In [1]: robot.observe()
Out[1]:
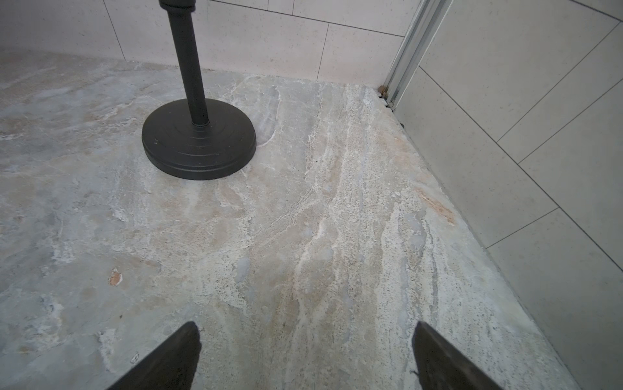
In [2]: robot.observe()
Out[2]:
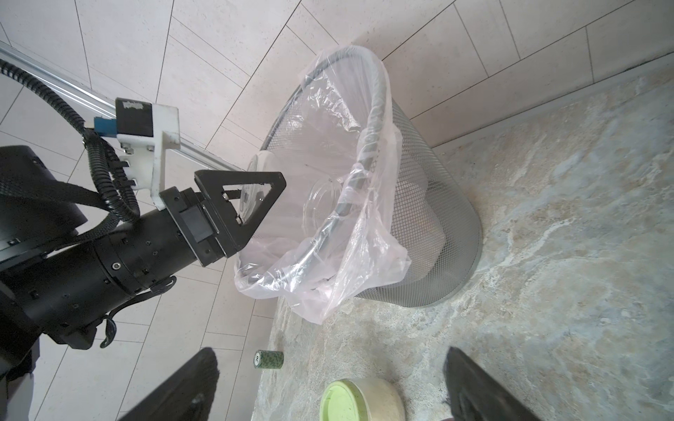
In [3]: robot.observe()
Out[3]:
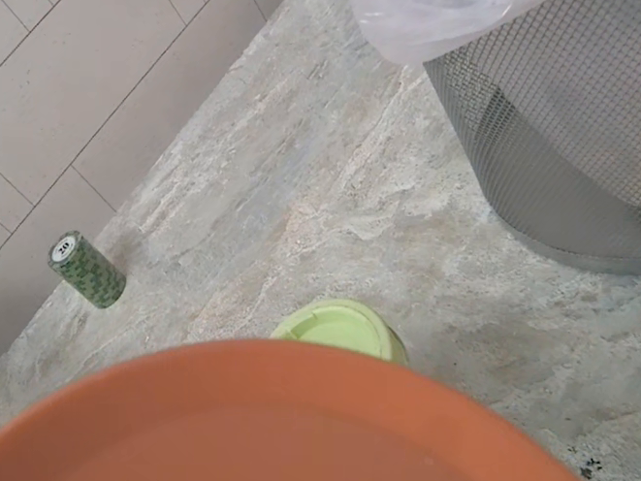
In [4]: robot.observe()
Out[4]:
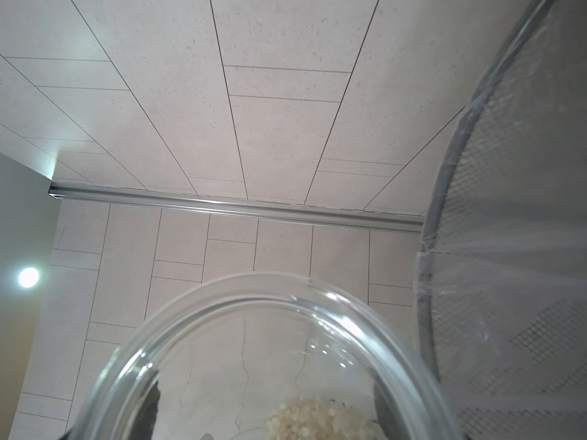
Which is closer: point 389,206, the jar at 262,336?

jar at 262,336

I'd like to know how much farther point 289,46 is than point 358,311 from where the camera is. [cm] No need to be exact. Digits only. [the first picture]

18

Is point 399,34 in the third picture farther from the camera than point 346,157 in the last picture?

No

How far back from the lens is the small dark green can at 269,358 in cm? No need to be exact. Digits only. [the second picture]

60

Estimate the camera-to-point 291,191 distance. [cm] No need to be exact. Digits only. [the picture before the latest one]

60

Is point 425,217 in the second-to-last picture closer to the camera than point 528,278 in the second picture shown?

No

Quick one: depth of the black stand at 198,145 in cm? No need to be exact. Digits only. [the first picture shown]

22

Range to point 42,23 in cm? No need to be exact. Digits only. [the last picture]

21

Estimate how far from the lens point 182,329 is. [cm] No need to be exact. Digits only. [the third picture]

56

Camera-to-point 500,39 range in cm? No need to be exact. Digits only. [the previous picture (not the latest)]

30

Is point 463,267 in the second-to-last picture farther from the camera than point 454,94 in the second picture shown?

Yes

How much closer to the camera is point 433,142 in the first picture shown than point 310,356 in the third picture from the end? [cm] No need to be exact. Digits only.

23

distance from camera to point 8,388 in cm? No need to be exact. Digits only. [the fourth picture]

44

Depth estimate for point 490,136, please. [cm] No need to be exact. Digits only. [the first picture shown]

27

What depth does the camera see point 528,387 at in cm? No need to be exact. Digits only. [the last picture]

15

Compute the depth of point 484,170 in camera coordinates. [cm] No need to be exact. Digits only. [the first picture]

27

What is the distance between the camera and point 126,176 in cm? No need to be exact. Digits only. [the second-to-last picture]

78

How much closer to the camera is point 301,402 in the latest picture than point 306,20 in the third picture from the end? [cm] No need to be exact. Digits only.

20

